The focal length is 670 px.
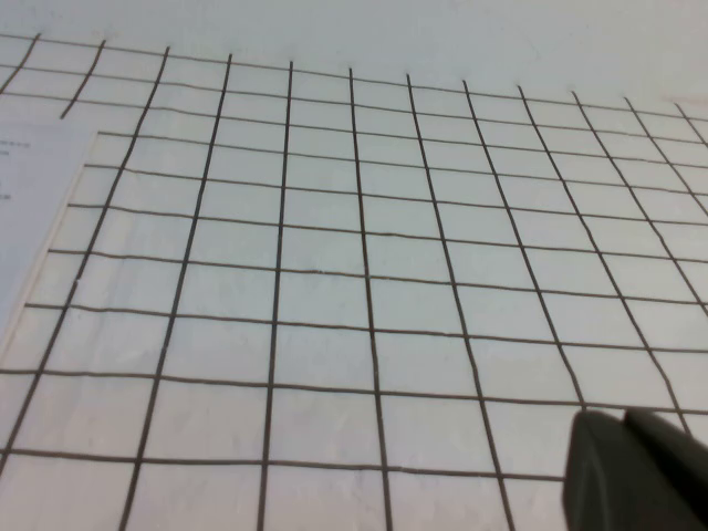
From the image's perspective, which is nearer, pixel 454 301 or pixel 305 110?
pixel 454 301

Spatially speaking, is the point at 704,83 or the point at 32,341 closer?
the point at 32,341

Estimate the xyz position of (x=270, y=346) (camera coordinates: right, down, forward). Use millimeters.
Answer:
(-40, 33, 328)

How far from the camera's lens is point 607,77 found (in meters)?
0.63

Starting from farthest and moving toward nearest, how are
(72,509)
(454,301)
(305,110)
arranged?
(305,110) > (454,301) > (72,509)

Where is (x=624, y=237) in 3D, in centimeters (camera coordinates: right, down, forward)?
(18.6, -2.9, 46.1)

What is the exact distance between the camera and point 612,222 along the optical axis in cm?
47.2

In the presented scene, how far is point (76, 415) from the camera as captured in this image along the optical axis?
0.923 feet

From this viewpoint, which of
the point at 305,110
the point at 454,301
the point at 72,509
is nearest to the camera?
the point at 72,509

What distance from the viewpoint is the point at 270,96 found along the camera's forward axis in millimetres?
518

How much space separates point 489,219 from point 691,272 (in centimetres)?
13.5

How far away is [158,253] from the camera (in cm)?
36.3

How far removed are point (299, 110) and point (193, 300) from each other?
22.2cm

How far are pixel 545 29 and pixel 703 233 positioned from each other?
229 millimetres

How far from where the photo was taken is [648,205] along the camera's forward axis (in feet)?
1.64

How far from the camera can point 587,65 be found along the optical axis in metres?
0.62

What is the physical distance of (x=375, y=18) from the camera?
56.6 cm

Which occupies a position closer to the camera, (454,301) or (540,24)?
(454,301)

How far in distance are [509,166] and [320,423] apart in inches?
11.29

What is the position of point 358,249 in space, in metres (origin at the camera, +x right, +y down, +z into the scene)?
(0.004, -0.018, 0.398)

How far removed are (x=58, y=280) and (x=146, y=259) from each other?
4.4 centimetres

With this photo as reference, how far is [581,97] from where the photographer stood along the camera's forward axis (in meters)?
0.62

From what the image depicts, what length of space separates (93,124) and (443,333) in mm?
269
